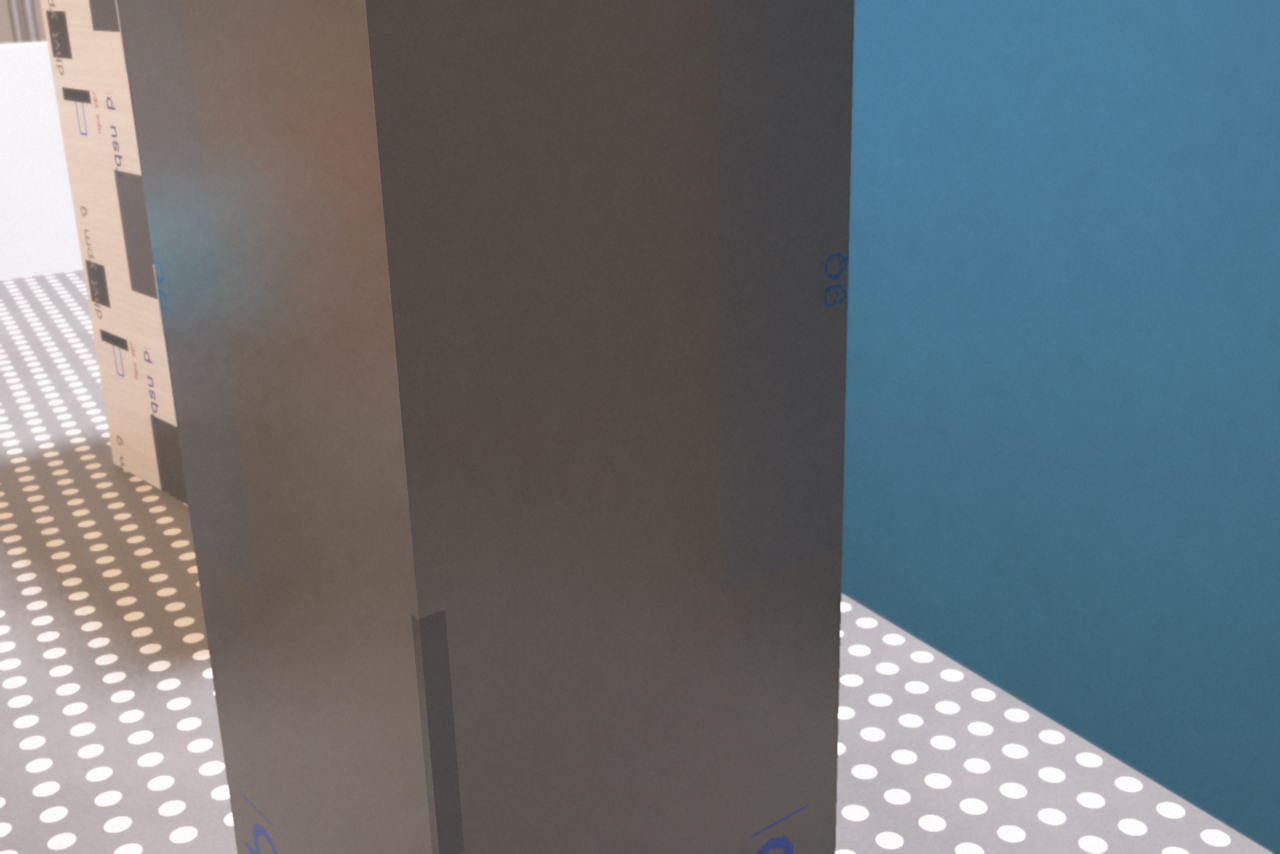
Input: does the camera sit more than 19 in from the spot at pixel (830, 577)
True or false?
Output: False.
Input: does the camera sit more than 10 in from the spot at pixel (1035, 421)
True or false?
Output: True.
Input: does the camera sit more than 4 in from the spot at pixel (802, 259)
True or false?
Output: True.
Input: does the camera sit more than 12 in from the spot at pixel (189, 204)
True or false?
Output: False.
